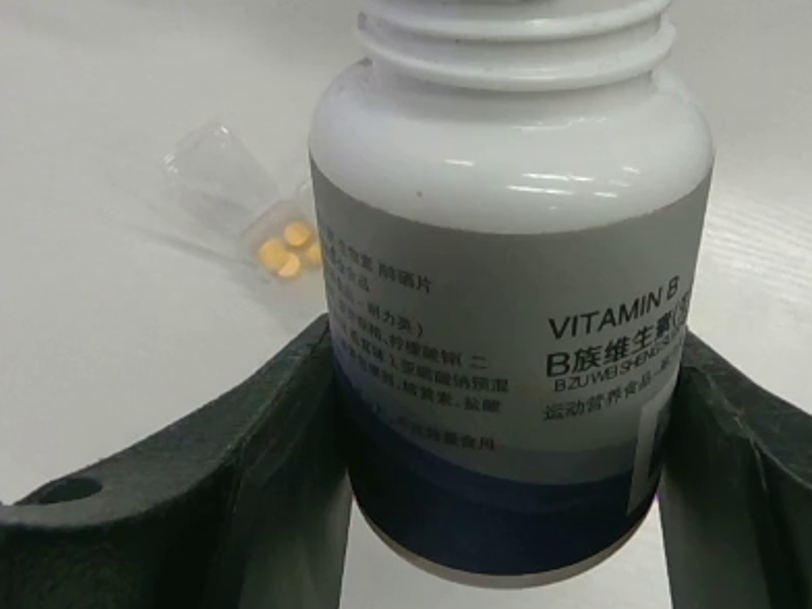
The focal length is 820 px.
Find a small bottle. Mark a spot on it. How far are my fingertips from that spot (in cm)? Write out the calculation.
Where the fingertips would meet: pixel (505, 338), depth ≈ 14.9 cm
Small bottle: pixel (510, 156), depth ≈ 8.3 cm
Forward = object depth − fingertip depth = 8.3 − 14.9 = -6.6 cm
Right of the fingertips ≈ 0.2 cm
Down from the fingertips ≈ -2.7 cm
Straight-line distance = √(forward² + right² + down²) = √((-6.6)² + 0.2² + (-2.7)²) = 7.1 cm
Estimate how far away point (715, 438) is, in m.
0.095
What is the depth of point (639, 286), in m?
0.092
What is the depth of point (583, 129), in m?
0.086
